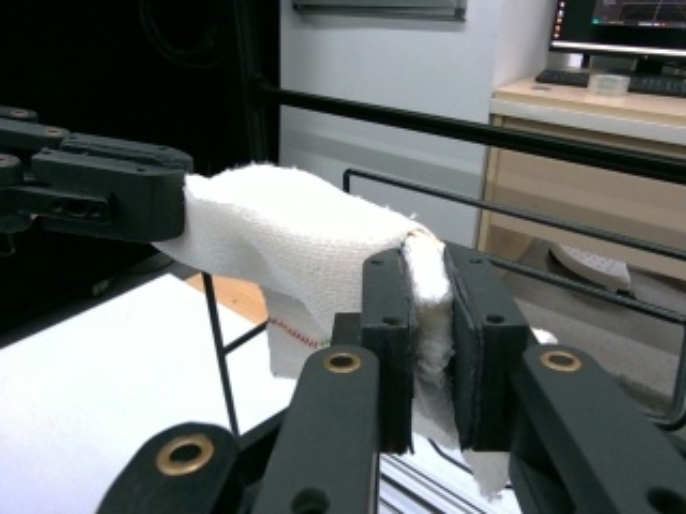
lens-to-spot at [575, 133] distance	118 cm
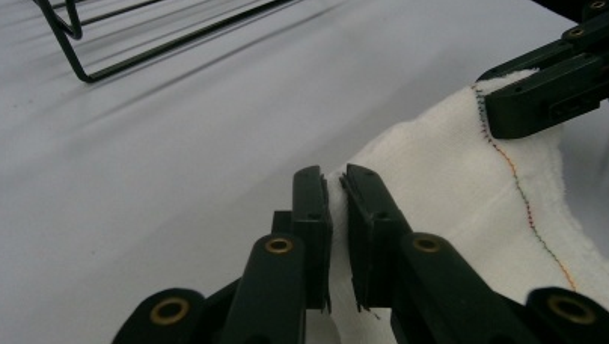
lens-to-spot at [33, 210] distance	14 cm
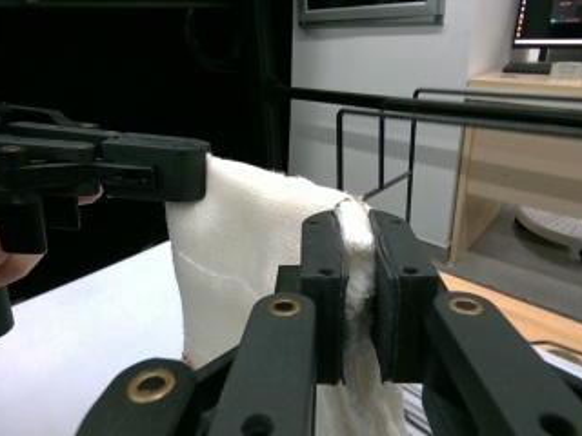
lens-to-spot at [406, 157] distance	157 cm
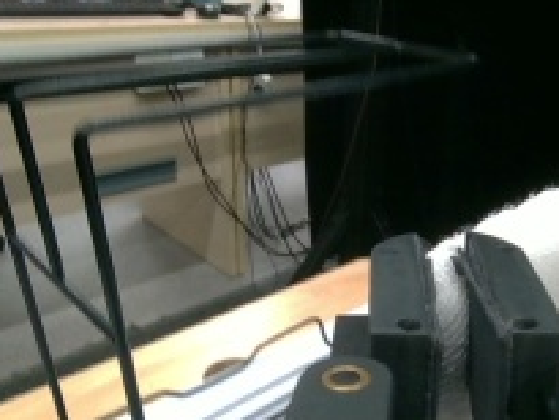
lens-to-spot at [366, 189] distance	153 cm
